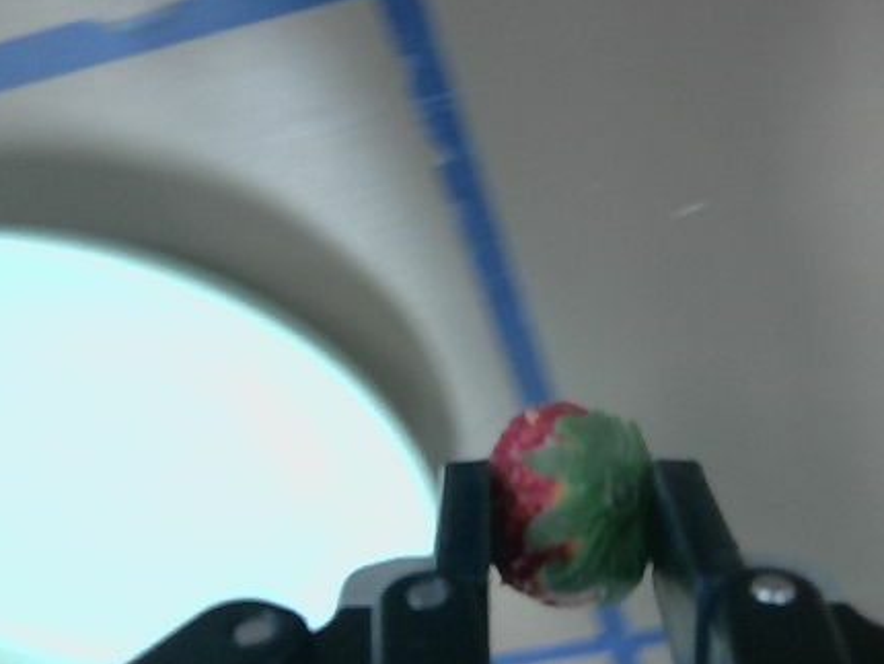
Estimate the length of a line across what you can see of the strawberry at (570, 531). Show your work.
Real span ≈ 3.1 cm
Edge pixels: (570, 403), (570, 605)
Span in pixels = 605 − 403 = 202 px
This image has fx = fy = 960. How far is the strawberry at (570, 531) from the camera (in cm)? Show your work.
Depth = focal length × real span / span in pixels = 960 × 3.1 / 202 = 14.7 cm
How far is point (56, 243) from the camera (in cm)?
20.1
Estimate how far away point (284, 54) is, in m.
0.202
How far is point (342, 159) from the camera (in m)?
0.217
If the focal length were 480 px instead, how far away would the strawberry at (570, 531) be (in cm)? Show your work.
Depth = focal length × real span / span in pixels = 480 × 3.1 / 202 = 7.4 cm
